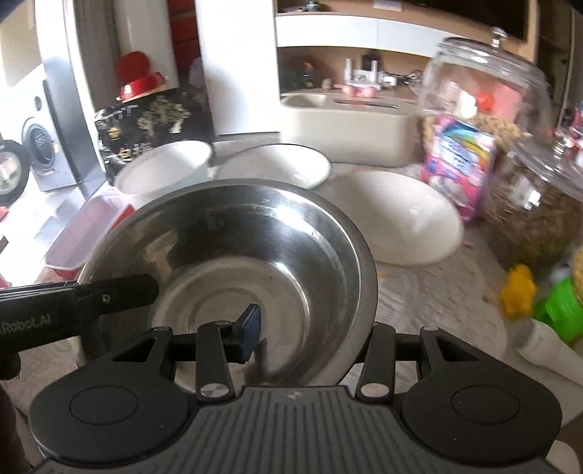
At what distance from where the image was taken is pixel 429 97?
390 millimetres

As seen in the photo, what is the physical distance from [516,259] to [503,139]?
15.8cm

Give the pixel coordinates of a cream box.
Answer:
(350, 128)

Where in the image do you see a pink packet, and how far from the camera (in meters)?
(459, 164), 0.332 meters

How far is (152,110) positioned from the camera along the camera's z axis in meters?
0.40

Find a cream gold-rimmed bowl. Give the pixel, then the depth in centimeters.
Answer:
[397, 219], 31.4 centimeters

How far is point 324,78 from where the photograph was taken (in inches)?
61.56

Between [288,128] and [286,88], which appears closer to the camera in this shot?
[288,128]

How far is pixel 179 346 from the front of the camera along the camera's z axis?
80 mm

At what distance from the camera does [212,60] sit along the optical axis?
4.345ft

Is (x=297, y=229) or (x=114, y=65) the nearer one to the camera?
(x=297, y=229)

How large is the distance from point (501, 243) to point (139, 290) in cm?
37.6

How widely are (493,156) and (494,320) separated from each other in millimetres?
207

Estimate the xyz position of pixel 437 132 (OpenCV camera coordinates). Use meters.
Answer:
(0.228, -0.180, 0.363)

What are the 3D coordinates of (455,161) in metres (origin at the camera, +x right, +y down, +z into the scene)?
(0.239, -0.125, 0.338)

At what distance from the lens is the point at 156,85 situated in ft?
3.71

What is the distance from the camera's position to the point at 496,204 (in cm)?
26.4

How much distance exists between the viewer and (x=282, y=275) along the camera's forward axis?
6.46 inches

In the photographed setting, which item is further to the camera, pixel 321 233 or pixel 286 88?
pixel 286 88

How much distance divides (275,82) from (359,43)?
1.828 feet
